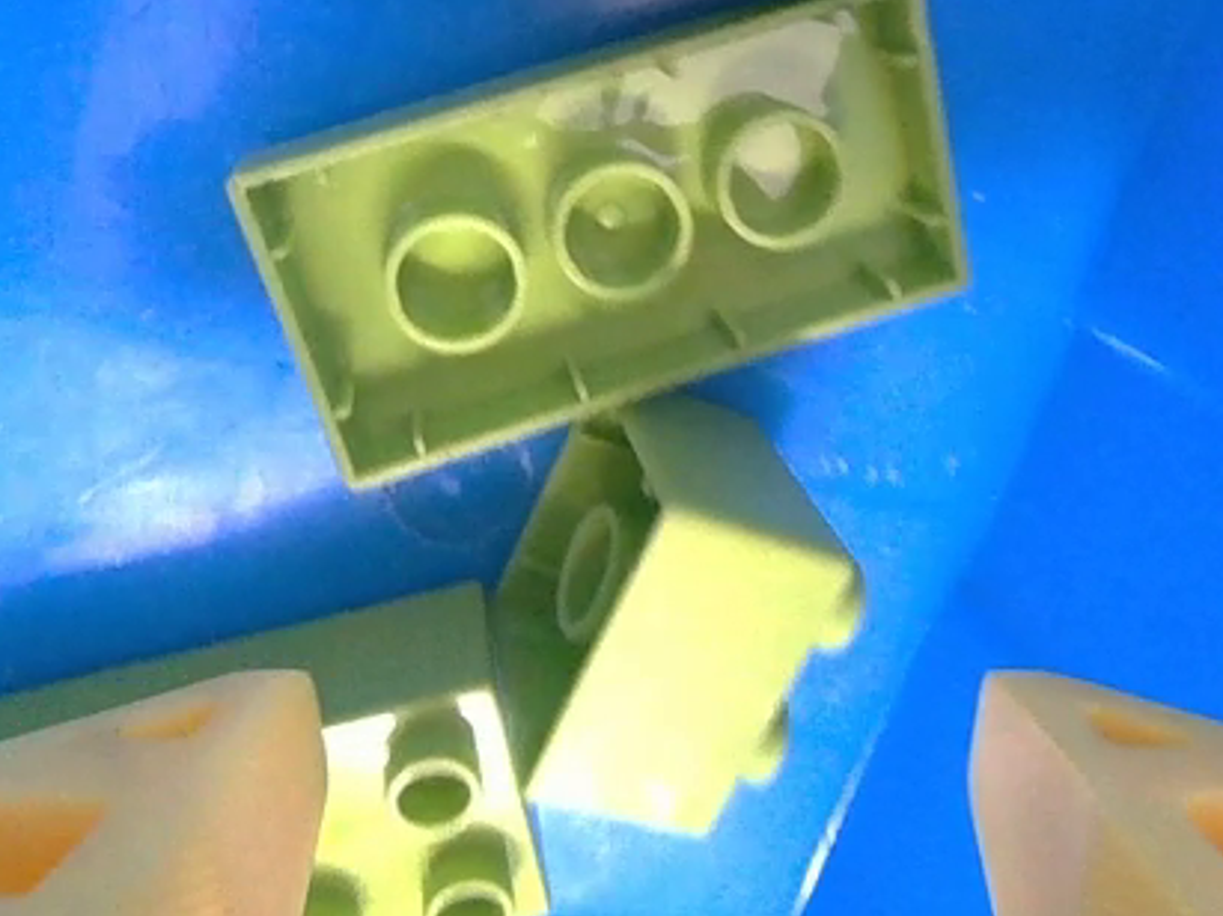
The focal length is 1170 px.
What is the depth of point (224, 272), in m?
0.115
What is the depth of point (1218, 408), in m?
0.113
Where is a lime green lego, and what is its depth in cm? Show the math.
Position in the image: (513, 260)
Endpoints: (286, 330), (941, 119)
Apparent span = √((941 − 286)² + (330 − 119)²) = 688 px
True span ≈ 6.2 cm
Distance = focal length × true span ÷ apparent span = 1170 × 6.2 ÷ 688 = 10.5 cm
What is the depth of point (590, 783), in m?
0.105
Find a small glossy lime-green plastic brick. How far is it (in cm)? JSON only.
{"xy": [679, 578], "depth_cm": 10.0}
